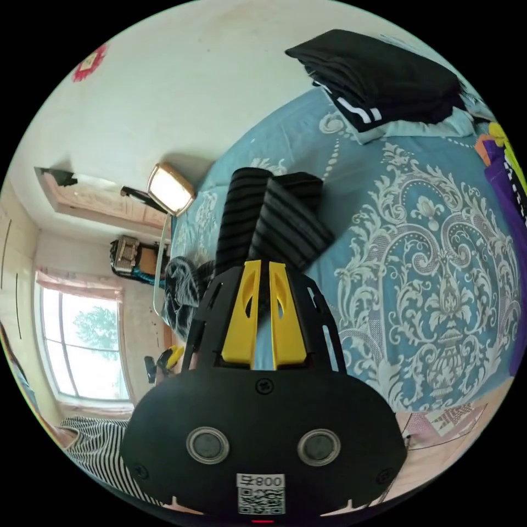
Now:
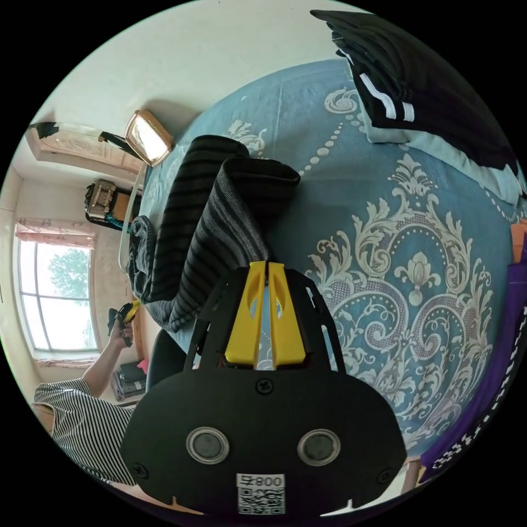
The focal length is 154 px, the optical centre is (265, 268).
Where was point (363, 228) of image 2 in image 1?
[378, 197]
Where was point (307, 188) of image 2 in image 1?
[330, 187]
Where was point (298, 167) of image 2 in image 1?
[319, 176]
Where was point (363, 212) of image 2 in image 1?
[374, 188]
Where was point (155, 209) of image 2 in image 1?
[189, 249]
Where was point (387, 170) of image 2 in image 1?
[378, 157]
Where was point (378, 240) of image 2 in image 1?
[391, 200]
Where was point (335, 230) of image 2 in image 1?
[360, 206]
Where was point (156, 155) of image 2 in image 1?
[179, 205]
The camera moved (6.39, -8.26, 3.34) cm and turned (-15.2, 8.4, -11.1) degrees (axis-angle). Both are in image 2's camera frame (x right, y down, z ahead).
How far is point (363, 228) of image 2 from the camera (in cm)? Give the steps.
Same point in image 1: (378, 197)
Lens distortion: too large to triangulate
Estimated depth ≈ 15.1 cm
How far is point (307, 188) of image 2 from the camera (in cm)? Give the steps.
Same point in image 1: (330, 187)
Lens distortion: too large to triangulate
Estimated depth ≈ 19.1 cm
